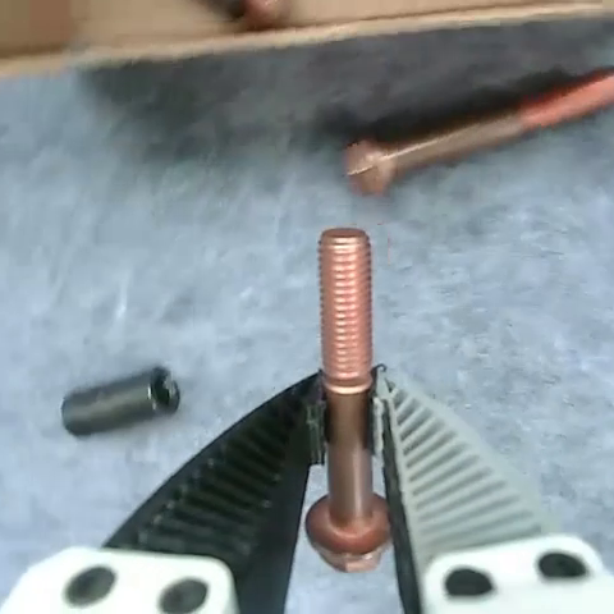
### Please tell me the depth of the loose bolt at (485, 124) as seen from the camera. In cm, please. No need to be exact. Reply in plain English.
Measured from the camera, the loose bolt at (485, 124) is 16 centimetres away.

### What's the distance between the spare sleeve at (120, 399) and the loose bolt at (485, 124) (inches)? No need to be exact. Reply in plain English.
A straight line from the spare sleeve at (120, 399) to the loose bolt at (485, 124) would be 6 inches long.

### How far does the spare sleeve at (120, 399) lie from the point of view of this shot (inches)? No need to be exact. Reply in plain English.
The spare sleeve at (120, 399) sits 7 inches from the camera.

